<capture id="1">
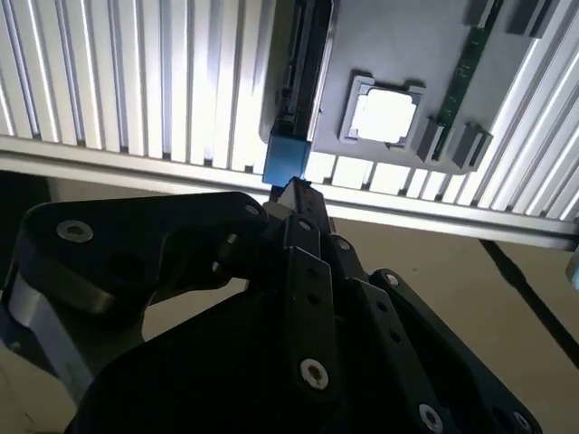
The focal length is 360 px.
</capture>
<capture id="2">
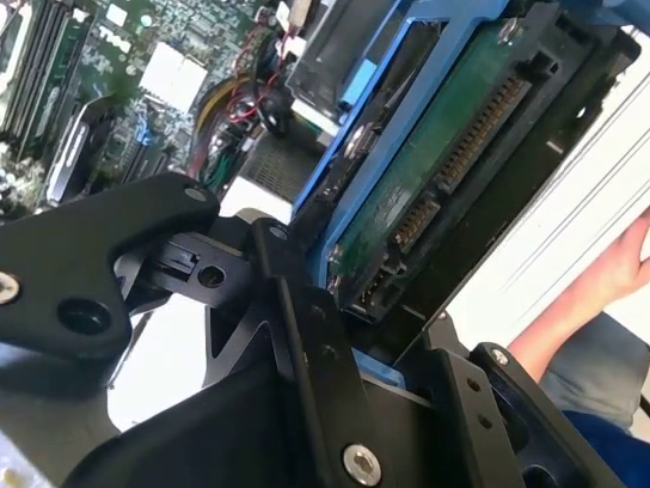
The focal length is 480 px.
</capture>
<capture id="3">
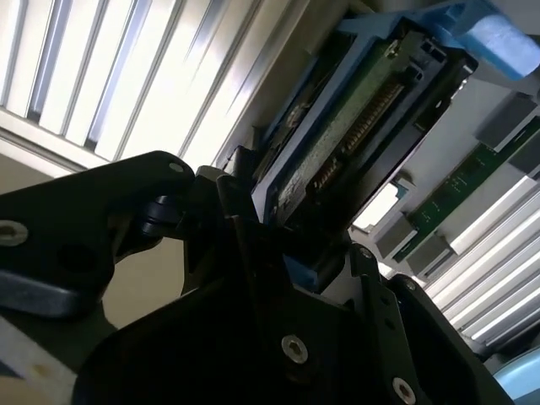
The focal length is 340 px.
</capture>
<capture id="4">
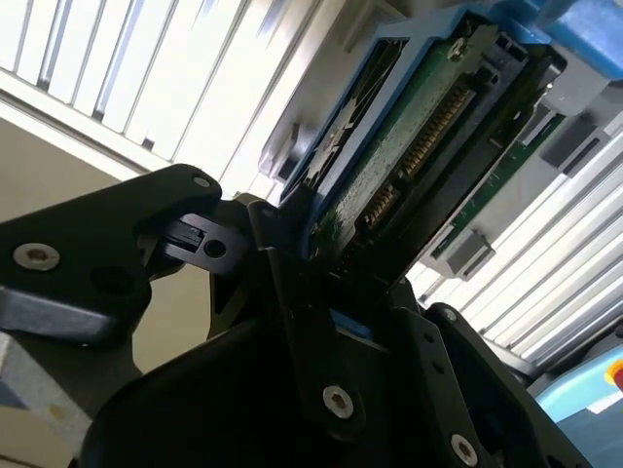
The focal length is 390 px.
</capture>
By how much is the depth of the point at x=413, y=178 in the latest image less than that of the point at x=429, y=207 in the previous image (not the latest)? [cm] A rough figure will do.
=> 15
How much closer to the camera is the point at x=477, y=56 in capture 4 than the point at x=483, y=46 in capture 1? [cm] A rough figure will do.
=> 17
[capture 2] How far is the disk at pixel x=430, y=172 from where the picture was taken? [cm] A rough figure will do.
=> 11
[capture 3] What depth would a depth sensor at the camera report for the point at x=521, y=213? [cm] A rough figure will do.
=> 28
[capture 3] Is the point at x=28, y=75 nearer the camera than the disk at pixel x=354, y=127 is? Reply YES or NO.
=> NO
